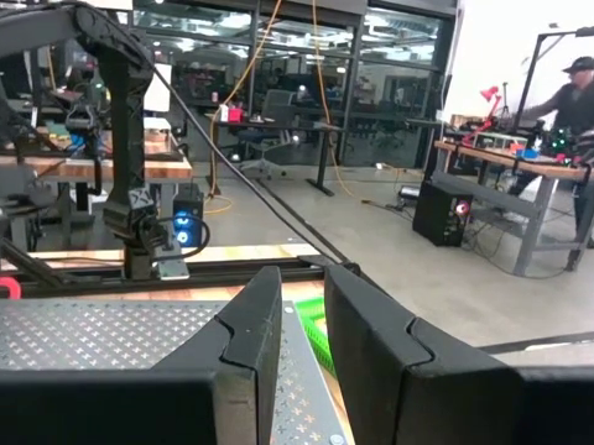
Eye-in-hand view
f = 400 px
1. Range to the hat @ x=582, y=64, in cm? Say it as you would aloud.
Three hundred twenty-nine centimetres
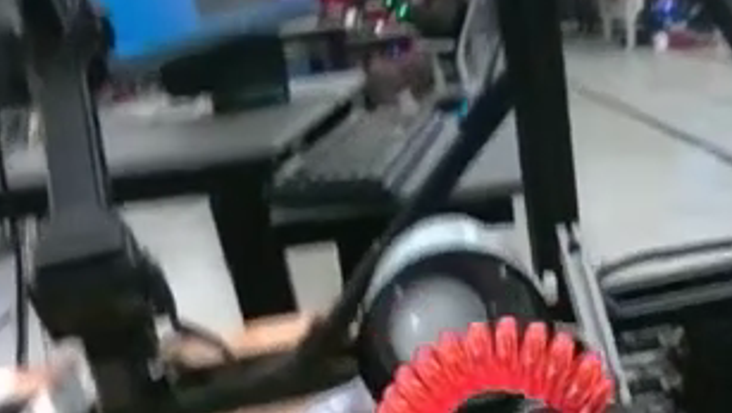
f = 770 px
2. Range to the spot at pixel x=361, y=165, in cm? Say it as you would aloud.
One hundred six centimetres
